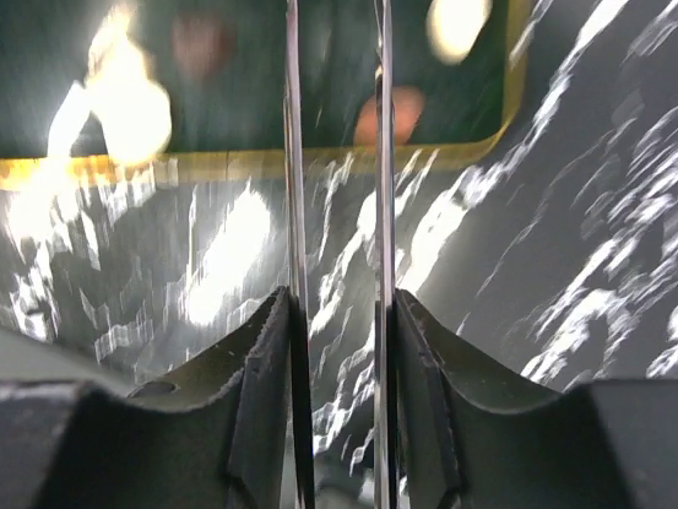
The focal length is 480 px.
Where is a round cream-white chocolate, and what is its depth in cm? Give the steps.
Location: (461, 5)
Endpoints: (432, 1), (486, 21)
Apparent size = √((486 - 432)² + (21 - 1)²) = 58 px
Physical size ≈ 3.3 cm
Distance = focal length × physical size / apparent size = 480 × 3.3 / 58 = 27.3 cm
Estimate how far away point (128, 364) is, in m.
0.321
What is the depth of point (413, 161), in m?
0.302
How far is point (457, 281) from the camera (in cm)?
33.2
